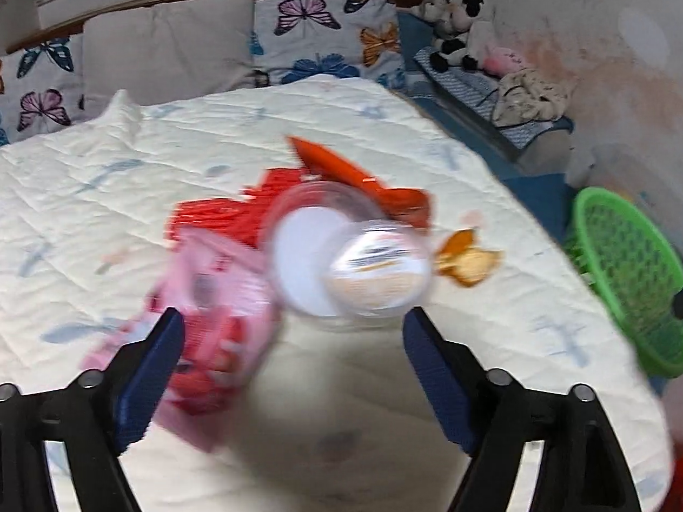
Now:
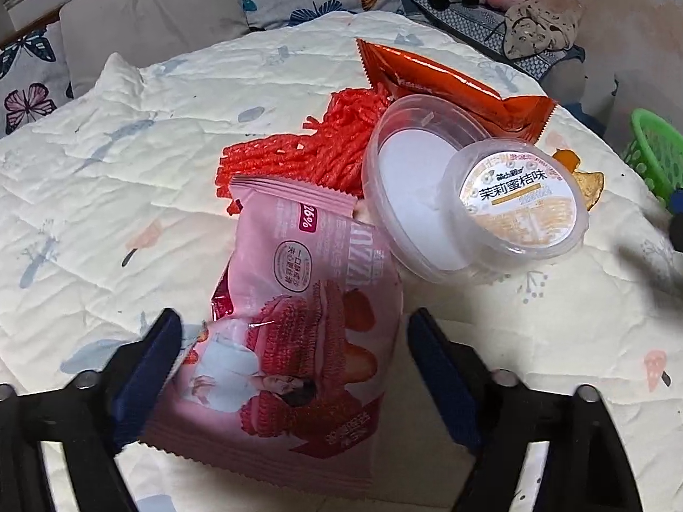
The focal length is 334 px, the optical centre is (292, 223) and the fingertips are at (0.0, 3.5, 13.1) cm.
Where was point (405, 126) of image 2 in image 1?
[310, 203]
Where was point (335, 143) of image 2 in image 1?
[257, 210]
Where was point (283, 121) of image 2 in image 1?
[238, 181]
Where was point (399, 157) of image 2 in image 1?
[295, 228]
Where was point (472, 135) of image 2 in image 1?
[365, 215]
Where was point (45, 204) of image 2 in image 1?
[47, 214]
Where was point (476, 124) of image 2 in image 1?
[369, 206]
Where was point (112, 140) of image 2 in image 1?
[107, 172]
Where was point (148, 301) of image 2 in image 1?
[111, 302]
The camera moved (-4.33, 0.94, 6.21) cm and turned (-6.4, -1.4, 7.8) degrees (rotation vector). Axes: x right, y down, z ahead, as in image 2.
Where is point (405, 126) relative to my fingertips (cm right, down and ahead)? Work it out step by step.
In image 1: (310, 203)
Lens distortion: too large to triangulate
Estimated depth: about 15.5 cm
Right of the camera: about 5.7 cm
Down from the camera: about -4.8 cm
Offset = (right, down, depth) - fingertips = (5.7, -4.8, 15.5) - (0.0, 3.5, 13.1) = (5.7, -8.3, 2.4) cm
Is that point where the fingertips would close? no
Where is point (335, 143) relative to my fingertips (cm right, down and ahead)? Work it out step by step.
In image 1: (257, 210)
Lens distortion: small
Without the rotation = (257, 210) rotated by (6.4, 1.4, -7.8) degrees = (261, 177)
Parallax in x = 261 - 335 = -74 px
Pixels from centre = 261 - 292 = -31 px
Depth = (focal length * move right - pixels from centre * move ahead) / parallax = (334 * (-4.33) - (-31) * 6.21) / (-74) = (-1446.22 - (-192.51)) / (-74) = -1253.71 / (-74) = 16.9 cm
Right of the camera: about 2.3 cm
Down from the camera: about -4.2 cm
Offset = (right, down, depth) - fingertips = (2.3, -4.2, 16.9) - (0.0, 3.5, 13.1) = (2.3, -7.7, 3.8) cm
Is that point where the fingertips would close? no
